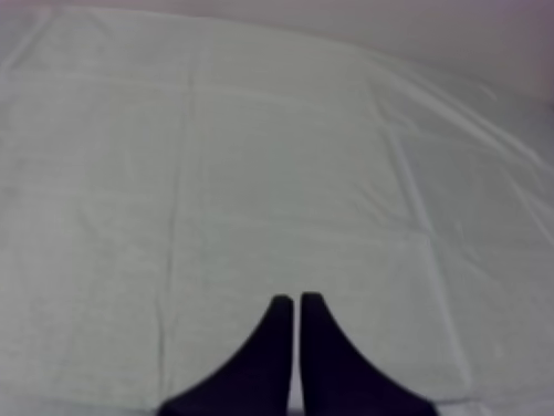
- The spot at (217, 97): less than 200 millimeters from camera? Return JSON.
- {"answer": false}
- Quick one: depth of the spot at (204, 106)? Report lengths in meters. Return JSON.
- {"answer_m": 0.435}
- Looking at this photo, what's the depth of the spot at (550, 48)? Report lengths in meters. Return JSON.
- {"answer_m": 0.593}
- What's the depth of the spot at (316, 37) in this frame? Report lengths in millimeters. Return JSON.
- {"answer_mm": 600}
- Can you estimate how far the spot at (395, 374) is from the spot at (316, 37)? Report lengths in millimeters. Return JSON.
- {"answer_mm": 493}
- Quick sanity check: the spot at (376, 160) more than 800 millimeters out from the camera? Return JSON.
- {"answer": false}
